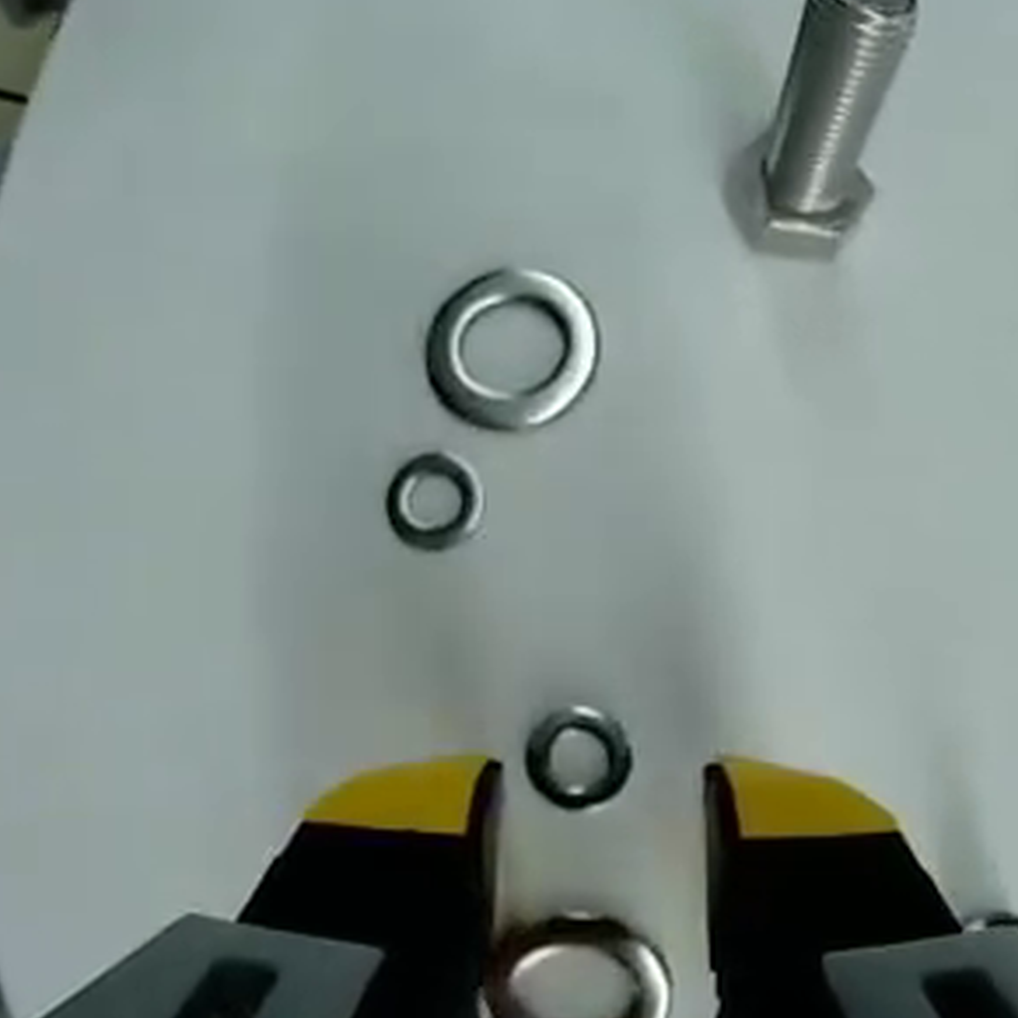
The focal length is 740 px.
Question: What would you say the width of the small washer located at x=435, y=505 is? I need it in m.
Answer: 0.019 m

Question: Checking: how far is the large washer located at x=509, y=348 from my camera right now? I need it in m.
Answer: 0.150 m

